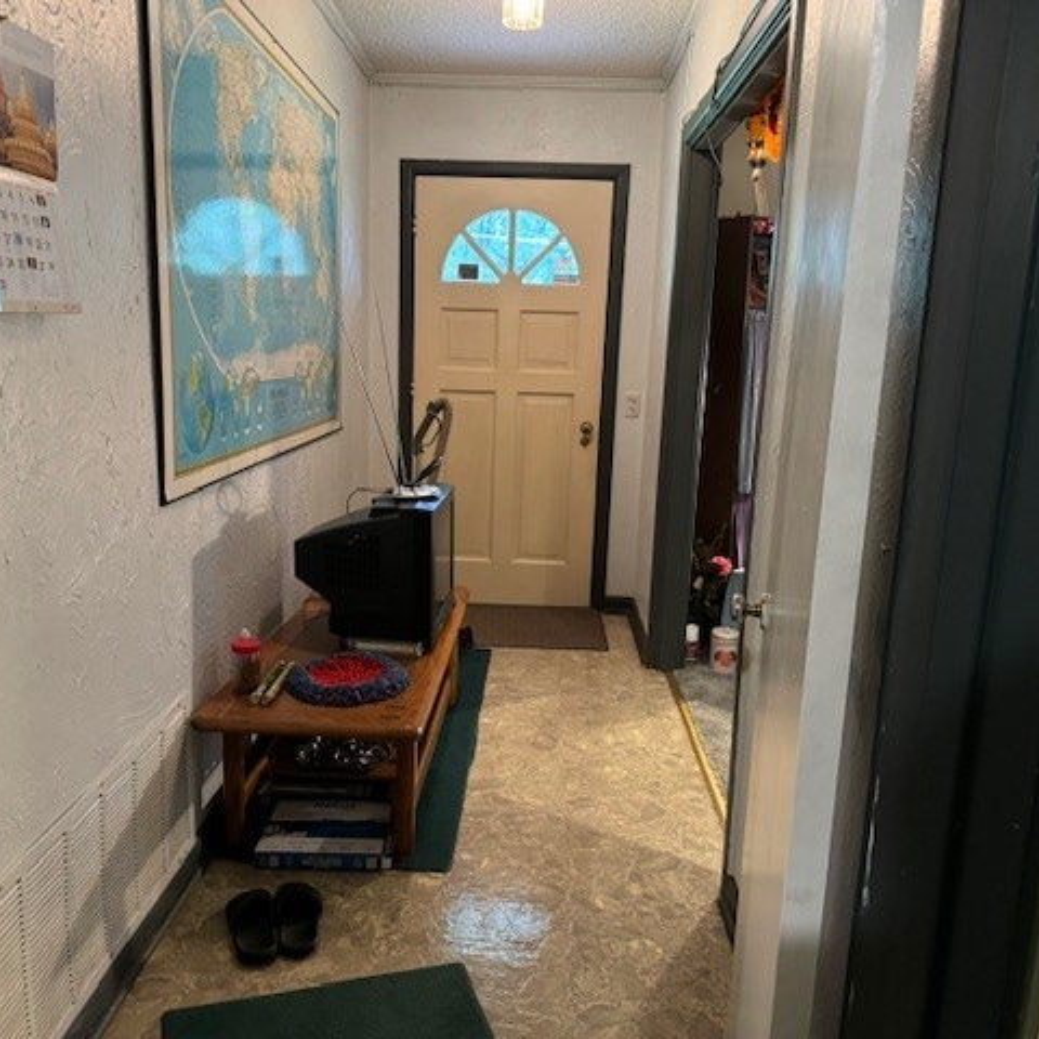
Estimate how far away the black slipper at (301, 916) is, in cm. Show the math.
Edge pixels: (297, 881), (297, 959)
Actual span parallel to the image plane ≈ 16.9 cm
Span in pixels = 959 - 881 = 78 px
Focal length ≈ 880 px
Distance = focal length × actual span / span in pixels = 880 × 16.9 / 78 = 190.7 cm
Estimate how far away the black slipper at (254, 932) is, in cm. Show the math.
Edge pixels: (253, 888), (252, 967)
Actual span parallel to the image plane ≈ 16.7 cm
Span in pixels = √((253 - 252)² + (967 - 888)²) = 79 px
Distance = focal length × actual span / span in pixels = 880 × 16.7 / 79 = 186.0 cm
